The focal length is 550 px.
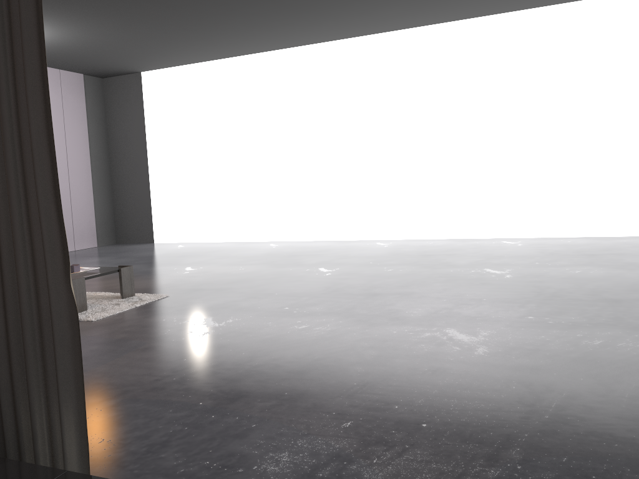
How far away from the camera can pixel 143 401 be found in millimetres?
2452

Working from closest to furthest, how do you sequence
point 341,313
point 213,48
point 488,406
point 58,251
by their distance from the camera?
point 58,251 < point 488,406 < point 341,313 < point 213,48

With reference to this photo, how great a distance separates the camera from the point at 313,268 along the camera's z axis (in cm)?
590

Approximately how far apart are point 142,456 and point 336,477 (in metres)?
0.71

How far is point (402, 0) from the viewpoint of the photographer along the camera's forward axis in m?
6.54

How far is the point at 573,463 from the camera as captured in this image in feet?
5.69

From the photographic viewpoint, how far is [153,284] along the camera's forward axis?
5475mm

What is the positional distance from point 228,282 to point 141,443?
3328mm

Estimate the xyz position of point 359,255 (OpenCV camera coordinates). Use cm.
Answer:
(49, 52, 669)

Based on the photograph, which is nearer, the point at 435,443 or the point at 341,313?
the point at 435,443

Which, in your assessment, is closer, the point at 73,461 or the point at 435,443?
the point at 73,461

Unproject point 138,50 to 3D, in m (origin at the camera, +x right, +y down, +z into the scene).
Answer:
(-2.66, -2.38, 8.12)

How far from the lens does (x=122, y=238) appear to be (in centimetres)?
1008

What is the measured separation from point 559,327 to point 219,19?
5461mm

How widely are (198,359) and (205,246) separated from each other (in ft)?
19.4

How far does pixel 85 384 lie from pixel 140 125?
768 cm

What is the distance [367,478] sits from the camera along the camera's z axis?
172cm

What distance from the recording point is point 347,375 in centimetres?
263

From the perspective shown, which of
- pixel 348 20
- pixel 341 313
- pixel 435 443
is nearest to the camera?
pixel 435 443

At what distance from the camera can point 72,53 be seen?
8.12 m

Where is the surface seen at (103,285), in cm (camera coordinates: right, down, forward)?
(-219, 74, 561)

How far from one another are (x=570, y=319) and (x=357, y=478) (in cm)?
218

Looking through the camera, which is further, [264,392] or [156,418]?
[264,392]
